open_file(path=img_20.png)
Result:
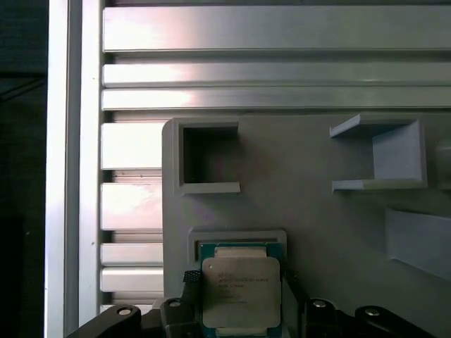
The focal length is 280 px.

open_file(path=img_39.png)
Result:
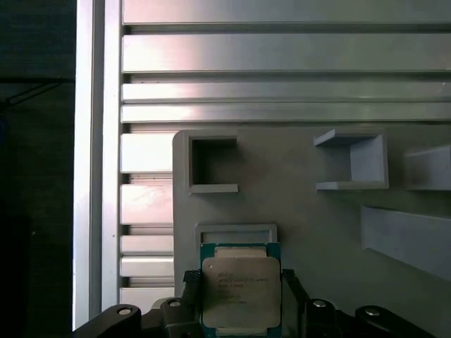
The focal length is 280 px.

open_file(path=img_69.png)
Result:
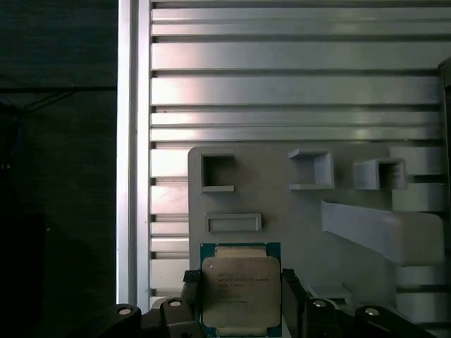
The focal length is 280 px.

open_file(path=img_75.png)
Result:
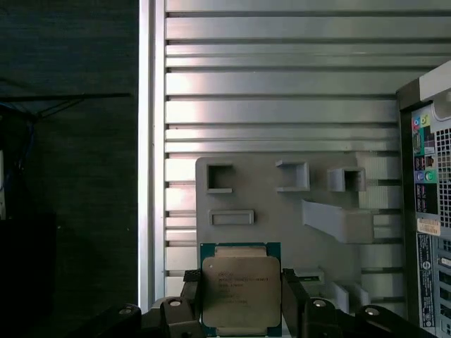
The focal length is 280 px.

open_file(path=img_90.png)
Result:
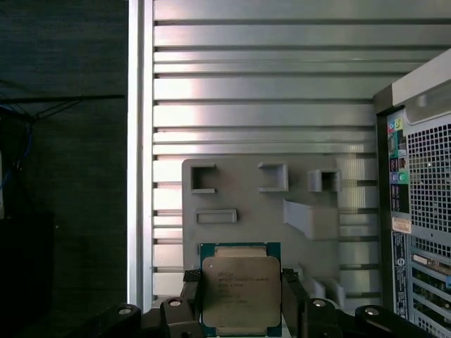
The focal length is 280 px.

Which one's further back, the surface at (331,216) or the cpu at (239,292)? surface at (331,216)
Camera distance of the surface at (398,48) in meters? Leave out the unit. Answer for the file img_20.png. 0.186
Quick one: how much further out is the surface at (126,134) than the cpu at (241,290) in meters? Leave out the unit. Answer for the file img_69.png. 0.156
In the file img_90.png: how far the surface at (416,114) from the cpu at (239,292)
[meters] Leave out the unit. 0.313
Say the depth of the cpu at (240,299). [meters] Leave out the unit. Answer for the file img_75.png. 0.151
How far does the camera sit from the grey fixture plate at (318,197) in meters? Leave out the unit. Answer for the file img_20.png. 0.176
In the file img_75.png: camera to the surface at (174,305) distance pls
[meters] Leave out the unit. 0.109
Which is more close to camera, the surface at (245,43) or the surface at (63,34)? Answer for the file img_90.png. surface at (245,43)
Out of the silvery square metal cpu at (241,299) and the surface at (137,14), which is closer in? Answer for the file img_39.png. silvery square metal cpu at (241,299)
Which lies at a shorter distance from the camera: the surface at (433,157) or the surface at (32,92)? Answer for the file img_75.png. surface at (433,157)
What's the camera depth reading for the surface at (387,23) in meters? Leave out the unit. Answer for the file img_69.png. 0.312
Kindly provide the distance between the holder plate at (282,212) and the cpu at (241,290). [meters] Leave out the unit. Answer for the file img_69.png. 0.156
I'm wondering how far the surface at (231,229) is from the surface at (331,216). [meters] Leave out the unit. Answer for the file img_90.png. 0.167
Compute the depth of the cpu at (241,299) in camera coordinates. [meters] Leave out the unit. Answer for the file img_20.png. 0.149
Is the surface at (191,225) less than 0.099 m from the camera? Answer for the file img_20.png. No.
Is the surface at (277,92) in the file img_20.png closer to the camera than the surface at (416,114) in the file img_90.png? Yes.
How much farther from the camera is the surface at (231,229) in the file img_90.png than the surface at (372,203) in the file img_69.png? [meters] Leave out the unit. 0.092
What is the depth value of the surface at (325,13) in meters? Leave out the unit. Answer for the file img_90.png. 0.411
